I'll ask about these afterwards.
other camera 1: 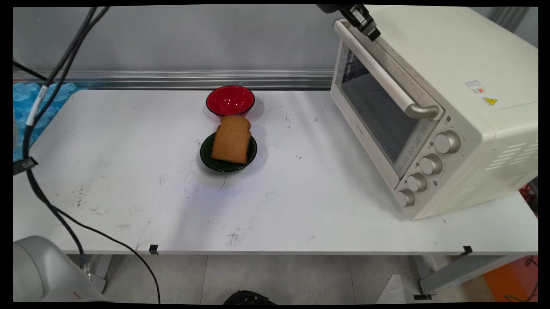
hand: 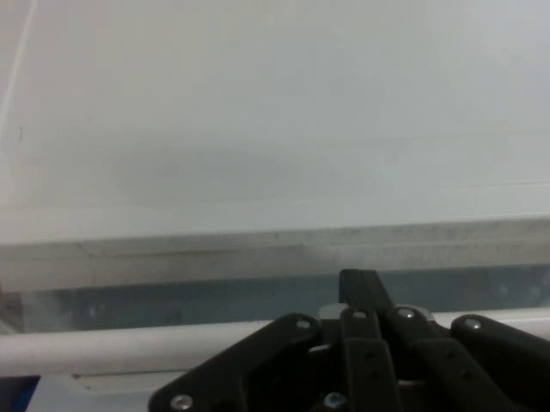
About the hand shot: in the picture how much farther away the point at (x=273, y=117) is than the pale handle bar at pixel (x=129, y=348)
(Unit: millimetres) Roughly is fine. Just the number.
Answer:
48
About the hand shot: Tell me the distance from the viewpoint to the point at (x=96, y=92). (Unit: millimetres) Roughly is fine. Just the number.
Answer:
299
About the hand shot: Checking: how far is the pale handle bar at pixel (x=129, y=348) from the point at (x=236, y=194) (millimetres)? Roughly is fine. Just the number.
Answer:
86
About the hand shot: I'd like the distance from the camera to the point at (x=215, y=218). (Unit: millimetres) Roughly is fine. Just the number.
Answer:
248
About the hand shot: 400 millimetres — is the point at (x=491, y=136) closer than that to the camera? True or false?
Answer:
True.
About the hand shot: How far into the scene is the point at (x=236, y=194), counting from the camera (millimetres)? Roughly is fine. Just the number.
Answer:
256
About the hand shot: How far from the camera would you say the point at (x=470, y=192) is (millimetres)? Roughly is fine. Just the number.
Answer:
252
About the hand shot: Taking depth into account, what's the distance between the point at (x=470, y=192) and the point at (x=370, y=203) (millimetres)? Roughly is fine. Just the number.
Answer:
48
